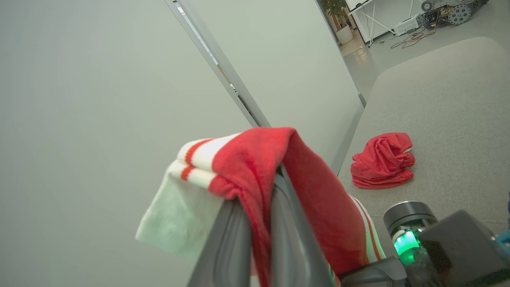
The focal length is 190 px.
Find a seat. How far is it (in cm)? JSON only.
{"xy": [458, 99], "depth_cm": 59.2}
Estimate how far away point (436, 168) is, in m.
0.454
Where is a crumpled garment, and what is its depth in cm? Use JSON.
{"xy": [382, 159], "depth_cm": 47.7}
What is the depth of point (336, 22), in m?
3.982
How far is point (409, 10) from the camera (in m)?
2.851
